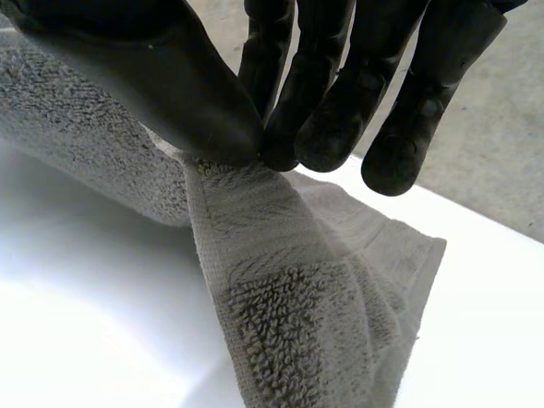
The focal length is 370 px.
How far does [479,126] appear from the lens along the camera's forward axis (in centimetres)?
53.9

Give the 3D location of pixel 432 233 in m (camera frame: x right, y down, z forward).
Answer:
(0.205, 0.037, 0.461)

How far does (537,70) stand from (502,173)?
147 millimetres

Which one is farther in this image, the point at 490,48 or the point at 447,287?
the point at 490,48

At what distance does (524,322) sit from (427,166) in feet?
1.01

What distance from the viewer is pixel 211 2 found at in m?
0.74

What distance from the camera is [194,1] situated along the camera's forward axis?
758 mm

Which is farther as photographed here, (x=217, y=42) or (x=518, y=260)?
(x=217, y=42)

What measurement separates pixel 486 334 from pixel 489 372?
0.145 feet

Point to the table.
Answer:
[57, 285]

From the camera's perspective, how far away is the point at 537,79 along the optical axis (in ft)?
1.59

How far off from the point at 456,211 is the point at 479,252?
0.12 meters

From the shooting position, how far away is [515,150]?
1.713 ft

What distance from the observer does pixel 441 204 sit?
22.23 inches

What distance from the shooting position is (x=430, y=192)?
23.60 inches

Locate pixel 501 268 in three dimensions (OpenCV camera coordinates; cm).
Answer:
(27.0, 7.6, 42.5)

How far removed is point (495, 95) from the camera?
1.698 ft
